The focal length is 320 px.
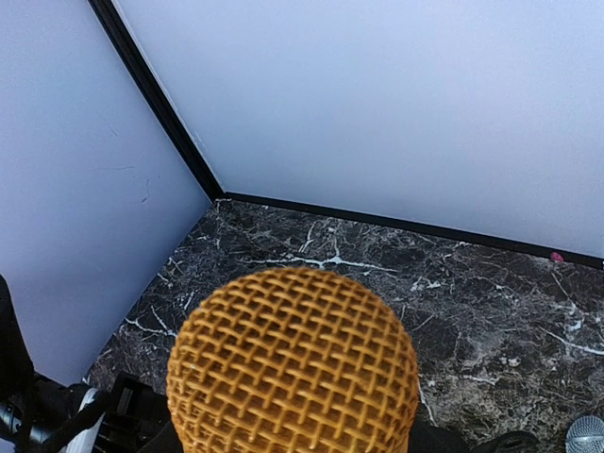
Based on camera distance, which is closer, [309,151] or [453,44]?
[453,44]

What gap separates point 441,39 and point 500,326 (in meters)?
0.355

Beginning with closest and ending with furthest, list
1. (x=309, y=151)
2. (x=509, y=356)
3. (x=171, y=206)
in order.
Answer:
(x=509, y=356) < (x=309, y=151) < (x=171, y=206)

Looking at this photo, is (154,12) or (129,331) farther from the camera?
(129,331)

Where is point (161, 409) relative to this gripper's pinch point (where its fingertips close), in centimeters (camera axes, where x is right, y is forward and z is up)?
(-7.9, 6.8, -5.7)

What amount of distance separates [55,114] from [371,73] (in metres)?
0.531

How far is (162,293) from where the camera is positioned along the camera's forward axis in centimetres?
59.4

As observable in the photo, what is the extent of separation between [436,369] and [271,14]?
19.68 inches

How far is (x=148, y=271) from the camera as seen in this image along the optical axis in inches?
26.63

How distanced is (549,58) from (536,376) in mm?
361

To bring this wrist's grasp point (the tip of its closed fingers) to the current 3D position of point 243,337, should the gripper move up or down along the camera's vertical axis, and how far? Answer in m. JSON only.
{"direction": "up", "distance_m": 0.025}

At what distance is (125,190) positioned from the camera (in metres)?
0.603

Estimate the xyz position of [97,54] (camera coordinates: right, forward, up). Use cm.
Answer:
(-37.7, 48.3, 33.4)

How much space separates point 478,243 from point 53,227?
73.1cm

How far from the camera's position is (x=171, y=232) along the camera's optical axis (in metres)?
0.717

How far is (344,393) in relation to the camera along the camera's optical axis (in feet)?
0.208

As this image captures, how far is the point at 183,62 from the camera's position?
1.672 ft

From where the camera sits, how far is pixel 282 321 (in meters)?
0.078

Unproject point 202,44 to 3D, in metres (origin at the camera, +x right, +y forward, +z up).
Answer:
(-0.148, 0.457, 0.298)

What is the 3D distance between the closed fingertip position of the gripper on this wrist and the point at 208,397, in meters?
0.038

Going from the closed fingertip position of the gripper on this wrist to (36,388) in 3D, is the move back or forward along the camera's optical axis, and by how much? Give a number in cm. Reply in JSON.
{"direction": "forward", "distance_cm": 4.3}

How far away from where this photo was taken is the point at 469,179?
407 millimetres

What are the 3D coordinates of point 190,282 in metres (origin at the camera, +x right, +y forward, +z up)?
(-0.197, 0.591, -0.105)

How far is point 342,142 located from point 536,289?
36.3cm

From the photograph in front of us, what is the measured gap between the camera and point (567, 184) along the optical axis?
315 mm

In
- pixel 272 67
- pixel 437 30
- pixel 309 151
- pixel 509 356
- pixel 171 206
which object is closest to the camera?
pixel 437 30
